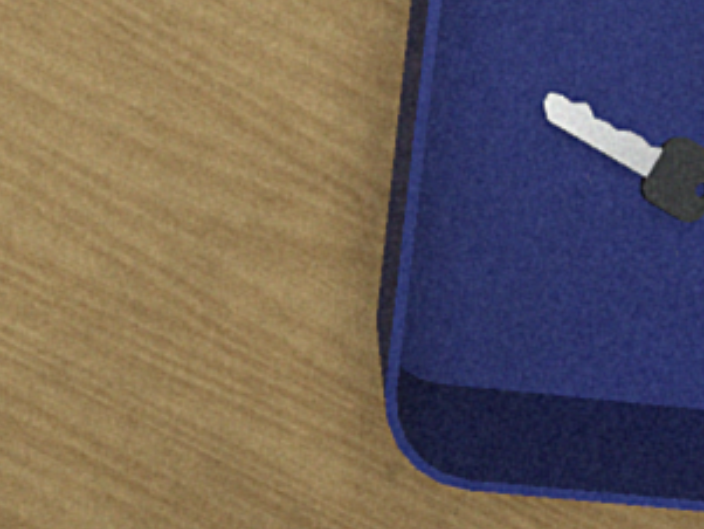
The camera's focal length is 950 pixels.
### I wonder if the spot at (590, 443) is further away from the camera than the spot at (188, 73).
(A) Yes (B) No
(B)

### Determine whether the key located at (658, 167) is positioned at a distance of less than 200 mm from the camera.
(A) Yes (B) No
(B)

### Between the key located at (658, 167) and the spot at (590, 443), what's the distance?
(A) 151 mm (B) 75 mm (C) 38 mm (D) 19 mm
(B)

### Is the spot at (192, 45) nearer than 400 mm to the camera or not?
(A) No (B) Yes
(B)

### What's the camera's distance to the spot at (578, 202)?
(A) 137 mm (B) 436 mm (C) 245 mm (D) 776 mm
(C)

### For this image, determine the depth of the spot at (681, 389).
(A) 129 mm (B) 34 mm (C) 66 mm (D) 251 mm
(D)

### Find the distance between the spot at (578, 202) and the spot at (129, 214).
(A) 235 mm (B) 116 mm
(B)

